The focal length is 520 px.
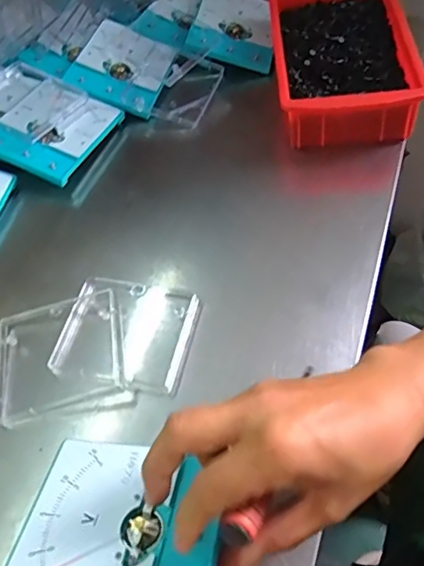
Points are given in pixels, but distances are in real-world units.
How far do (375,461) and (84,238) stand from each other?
330 millimetres

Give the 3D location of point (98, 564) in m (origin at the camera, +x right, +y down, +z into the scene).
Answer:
(-0.058, 0.147, 0.287)

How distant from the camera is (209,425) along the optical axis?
0.838ft

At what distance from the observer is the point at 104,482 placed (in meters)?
0.321

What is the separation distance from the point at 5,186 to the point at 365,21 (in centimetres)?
40.6

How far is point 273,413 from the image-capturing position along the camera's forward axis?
0.814 ft

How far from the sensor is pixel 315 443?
243 mm

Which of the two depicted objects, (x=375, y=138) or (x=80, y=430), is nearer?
(x=80, y=430)

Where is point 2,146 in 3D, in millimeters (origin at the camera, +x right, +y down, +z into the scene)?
(-201, -133, 514)

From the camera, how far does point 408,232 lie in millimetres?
1060

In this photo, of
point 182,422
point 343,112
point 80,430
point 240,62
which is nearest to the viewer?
point 182,422

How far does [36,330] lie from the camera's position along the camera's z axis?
446 mm

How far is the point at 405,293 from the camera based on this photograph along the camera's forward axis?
1.042 metres

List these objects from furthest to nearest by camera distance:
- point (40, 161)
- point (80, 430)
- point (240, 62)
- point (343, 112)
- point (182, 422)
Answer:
1. point (240, 62)
2. point (40, 161)
3. point (343, 112)
4. point (80, 430)
5. point (182, 422)

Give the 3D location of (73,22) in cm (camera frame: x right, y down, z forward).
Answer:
(-15.6, -29.7, 59.0)

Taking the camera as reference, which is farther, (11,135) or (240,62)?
(240,62)

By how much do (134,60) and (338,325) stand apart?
36.5 cm

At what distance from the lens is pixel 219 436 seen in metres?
0.252

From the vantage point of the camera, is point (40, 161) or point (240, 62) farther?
point (240, 62)

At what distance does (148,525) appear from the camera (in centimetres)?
29.6

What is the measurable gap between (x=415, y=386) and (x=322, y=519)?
82 millimetres

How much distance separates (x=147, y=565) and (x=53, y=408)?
0.510 ft

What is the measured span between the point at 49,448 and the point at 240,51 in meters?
0.445
